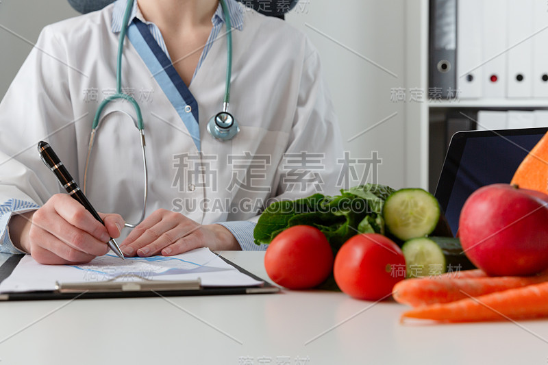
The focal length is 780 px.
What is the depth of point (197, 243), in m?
0.940
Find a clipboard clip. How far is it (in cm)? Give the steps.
Position in the image: (128, 285)
Edges: (55, 286), (199, 283)
Span in the image = sqrt((199 - 55)^2 + (286 - 283)^2) = 144 px
Actual span ≈ 12.9 cm
Distance from the camera = focal length * actual span / span in the image = 780 * 12.9 / 144 = 69.9 cm
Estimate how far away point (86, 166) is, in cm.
121.8
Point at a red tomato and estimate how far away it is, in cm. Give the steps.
Position in the image: (368, 266)
Edges: (335, 279), (403, 254)
Span in the image = sqrt((403 - 335)^2 + (279 - 254)^2) = 72 px
Actual span ≈ 6.1 cm
Distance from the camera = focal length * actual span / span in the image = 780 * 6.1 / 72 = 66.1 cm
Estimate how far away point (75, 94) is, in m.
1.229
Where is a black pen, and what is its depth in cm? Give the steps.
Position in the image: (71, 185)
Edges: (38, 142), (123, 257)
Span in the image = sqrt((123 - 38)^2 + (257 - 142)^2) = 143 px
Actual span ≈ 15.5 cm
Distance from the camera = focal length * actual span / span in the image = 780 * 15.5 / 143 = 84.5 cm
